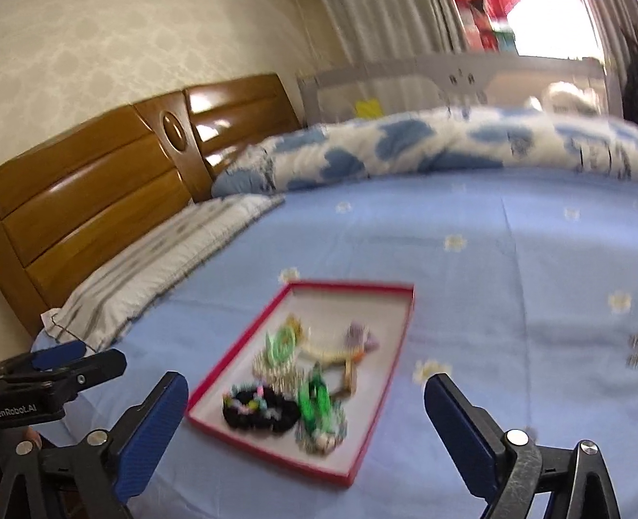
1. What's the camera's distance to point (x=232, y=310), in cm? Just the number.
50.9
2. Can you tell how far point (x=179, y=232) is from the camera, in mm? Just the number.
808
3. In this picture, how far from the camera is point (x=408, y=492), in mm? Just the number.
188
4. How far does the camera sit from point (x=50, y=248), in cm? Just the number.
66.4
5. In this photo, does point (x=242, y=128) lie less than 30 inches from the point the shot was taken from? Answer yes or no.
No
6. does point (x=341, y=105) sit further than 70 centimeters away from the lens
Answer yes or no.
Yes
